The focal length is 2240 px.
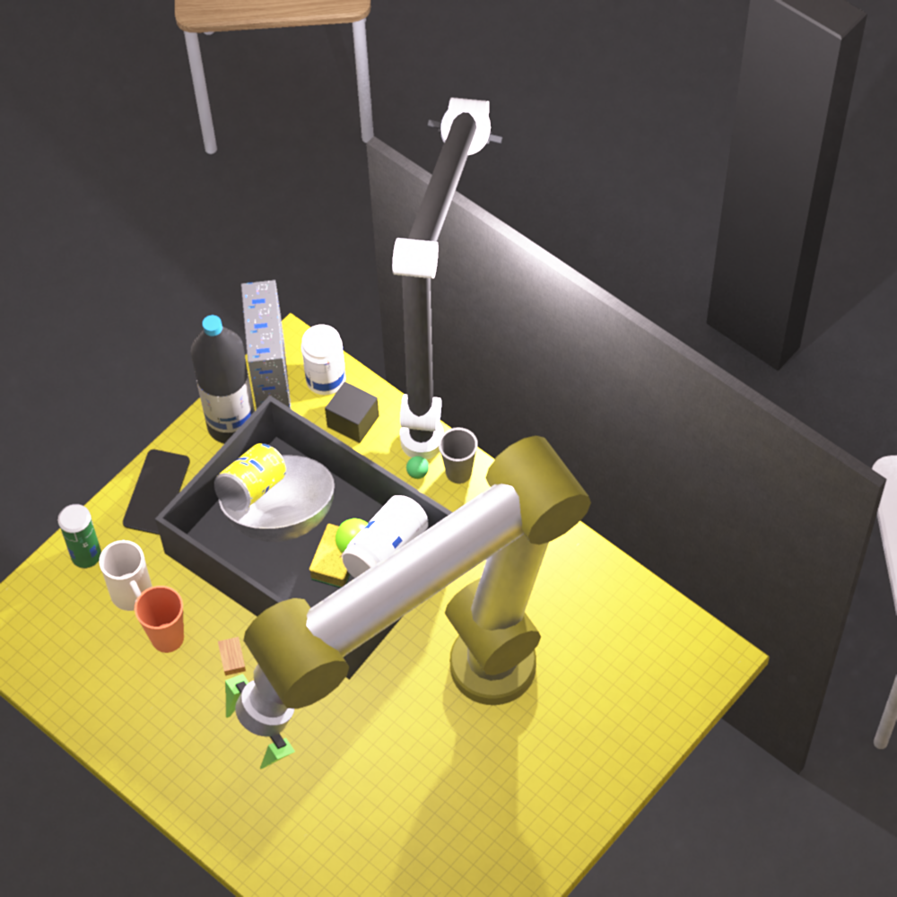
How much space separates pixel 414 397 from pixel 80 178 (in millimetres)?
1907

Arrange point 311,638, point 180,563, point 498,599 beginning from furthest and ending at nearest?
point 180,563 > point 498,599 > point 311,638

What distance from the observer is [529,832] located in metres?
3.54

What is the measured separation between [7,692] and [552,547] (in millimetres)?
936

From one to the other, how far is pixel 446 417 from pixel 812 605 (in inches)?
35.63

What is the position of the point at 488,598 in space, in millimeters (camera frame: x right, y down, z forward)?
(61, 231, 3447)

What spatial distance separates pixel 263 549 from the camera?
3.81 metres

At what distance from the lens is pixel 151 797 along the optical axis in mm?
3582

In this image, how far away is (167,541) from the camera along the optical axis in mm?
3755

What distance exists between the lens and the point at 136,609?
3.63m

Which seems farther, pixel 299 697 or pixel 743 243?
pixel 743 243

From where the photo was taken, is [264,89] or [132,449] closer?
[132,449]

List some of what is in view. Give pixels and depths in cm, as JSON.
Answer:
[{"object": "bowl", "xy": [288, 503], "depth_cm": 382.5}, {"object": "ball", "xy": [417, 467], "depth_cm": 384.6}]

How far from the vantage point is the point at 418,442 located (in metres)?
3.88

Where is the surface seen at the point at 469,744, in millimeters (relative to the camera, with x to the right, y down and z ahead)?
(34, 478, 3618)

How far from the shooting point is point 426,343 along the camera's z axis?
11.982 feet

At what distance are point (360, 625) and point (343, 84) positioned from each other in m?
2.59

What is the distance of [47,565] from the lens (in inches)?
149.80
